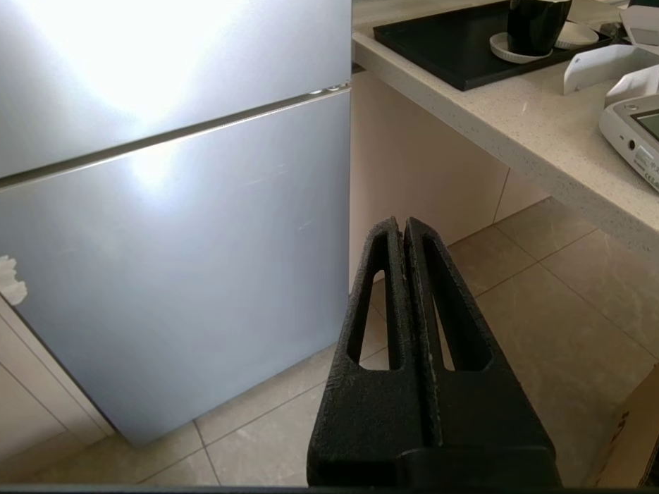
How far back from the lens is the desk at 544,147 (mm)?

558 millimetres

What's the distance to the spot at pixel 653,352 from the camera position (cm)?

130 centimetres

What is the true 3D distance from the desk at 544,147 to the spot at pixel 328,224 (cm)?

52 centimetres

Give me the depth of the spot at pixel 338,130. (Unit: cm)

85 centimetres

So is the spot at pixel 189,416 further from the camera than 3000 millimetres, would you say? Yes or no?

no

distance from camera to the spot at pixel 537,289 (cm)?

147 centimetres

